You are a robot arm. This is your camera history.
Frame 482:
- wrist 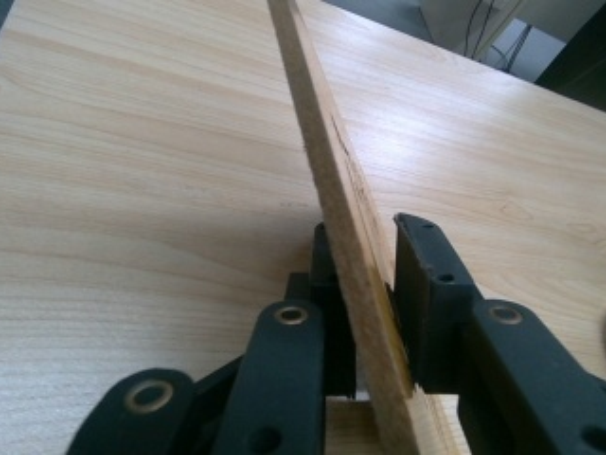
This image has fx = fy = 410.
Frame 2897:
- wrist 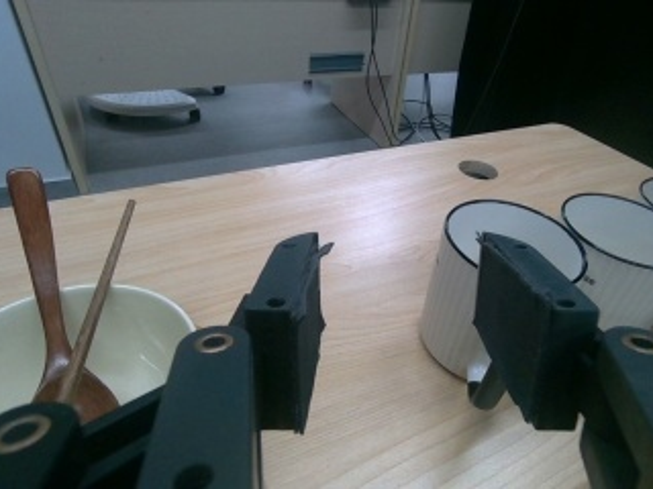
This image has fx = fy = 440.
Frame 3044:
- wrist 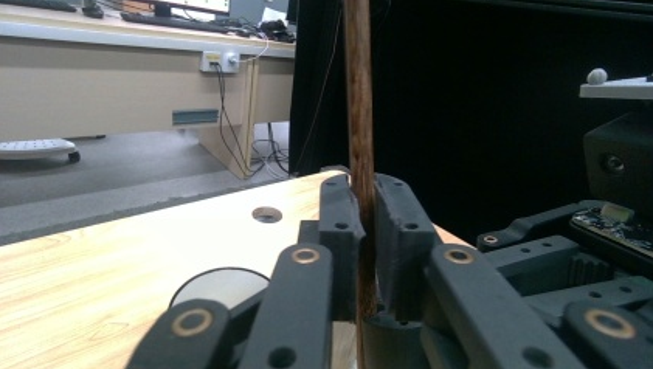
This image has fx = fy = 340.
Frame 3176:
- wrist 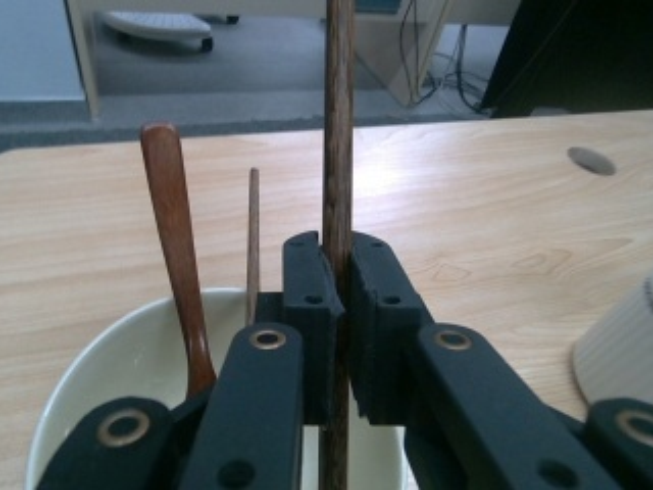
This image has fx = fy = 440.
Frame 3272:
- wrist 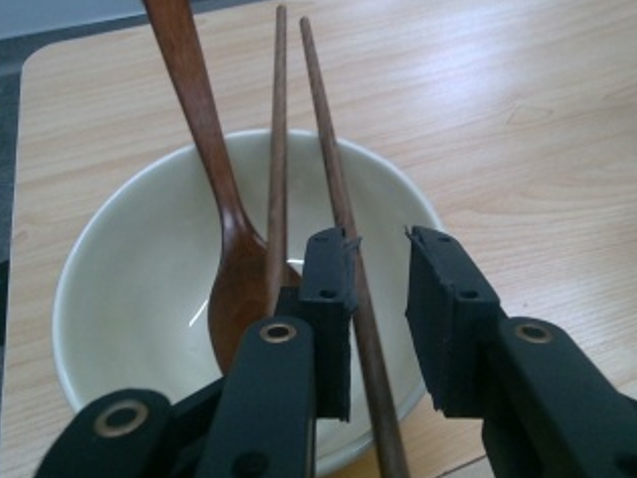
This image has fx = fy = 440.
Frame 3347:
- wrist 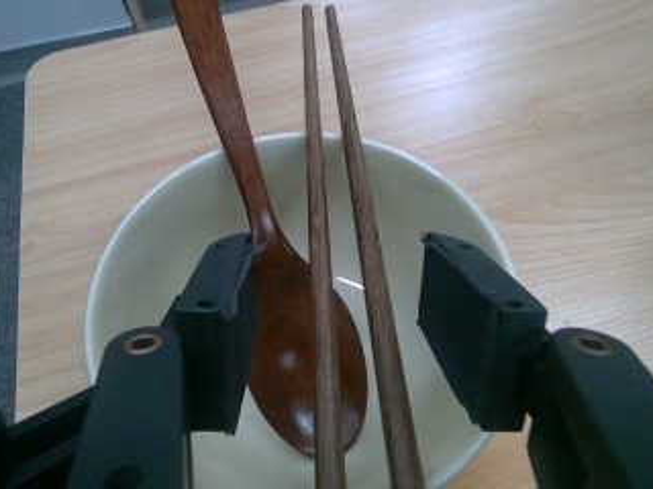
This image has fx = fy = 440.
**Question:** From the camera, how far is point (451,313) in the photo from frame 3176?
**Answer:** roughly 12 inches

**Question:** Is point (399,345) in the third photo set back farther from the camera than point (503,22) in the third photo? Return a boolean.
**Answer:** false

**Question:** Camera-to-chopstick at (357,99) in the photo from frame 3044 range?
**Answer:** roughly 4 inches

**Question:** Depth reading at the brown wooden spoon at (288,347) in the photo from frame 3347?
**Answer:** roughly 6 inches

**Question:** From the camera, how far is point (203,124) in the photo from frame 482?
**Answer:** roughly 8 inches

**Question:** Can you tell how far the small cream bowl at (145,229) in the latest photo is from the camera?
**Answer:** roughly 6 inches

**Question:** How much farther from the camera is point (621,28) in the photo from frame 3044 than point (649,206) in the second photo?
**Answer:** 23 inches

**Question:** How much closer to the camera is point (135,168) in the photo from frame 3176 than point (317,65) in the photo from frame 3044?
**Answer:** 46 inches

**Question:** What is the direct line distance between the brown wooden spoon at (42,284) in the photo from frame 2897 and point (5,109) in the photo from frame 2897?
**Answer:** roughly 51 inches

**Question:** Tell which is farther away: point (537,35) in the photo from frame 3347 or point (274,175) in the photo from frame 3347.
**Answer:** point (537,35) in the photo from frame 3347

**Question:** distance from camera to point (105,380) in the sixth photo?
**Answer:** roughly 2 inches

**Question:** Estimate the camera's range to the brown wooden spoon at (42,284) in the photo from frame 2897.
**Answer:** roughly 9 inches

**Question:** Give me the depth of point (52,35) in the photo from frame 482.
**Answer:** roughly 8 inches

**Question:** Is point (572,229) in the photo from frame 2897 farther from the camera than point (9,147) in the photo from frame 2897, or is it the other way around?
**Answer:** point (9,147) in the photo from frame 2897

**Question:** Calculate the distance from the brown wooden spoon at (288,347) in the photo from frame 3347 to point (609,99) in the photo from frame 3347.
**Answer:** roughly 10 inches

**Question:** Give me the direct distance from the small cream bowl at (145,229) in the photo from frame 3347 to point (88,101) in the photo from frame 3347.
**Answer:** roughly 7 inches

